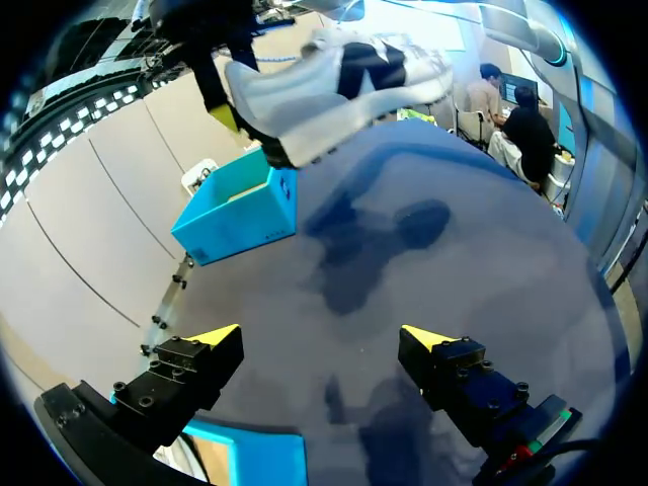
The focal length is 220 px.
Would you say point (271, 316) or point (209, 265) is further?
point (209, 265)

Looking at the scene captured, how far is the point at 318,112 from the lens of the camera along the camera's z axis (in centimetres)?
15.7

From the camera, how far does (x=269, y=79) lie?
0.434 feet

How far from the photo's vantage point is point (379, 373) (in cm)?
24.2

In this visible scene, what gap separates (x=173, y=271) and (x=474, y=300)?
2.411 meters

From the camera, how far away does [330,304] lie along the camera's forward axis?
1.124ft

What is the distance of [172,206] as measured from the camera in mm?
1875

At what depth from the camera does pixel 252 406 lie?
248mm

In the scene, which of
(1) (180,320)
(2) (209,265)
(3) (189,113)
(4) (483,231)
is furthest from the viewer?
(3) (189,113)

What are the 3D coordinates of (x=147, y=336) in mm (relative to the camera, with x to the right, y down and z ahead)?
(-1632, 827, 1370)

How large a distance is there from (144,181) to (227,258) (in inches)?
76.27

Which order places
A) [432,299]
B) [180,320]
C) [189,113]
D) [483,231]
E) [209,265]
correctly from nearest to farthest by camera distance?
[432,299], [483,231], [180,320], [209,265], [189,113]

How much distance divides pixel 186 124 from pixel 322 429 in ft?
9.208

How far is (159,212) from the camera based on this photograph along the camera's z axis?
1708 mm

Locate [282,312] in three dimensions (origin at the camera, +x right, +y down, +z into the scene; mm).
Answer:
(-68, 112, 359)

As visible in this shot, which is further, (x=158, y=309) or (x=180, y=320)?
(x=158, y=309)

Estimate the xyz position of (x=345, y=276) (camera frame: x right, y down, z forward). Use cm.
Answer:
(4.1, 5.0, 37.0)

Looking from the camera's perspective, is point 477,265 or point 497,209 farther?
point 497,209

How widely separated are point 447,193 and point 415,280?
0.840 feet

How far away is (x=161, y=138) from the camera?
5.406 ft

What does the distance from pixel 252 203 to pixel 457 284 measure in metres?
0.411

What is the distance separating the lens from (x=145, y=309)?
1.436m

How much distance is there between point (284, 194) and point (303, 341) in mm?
332
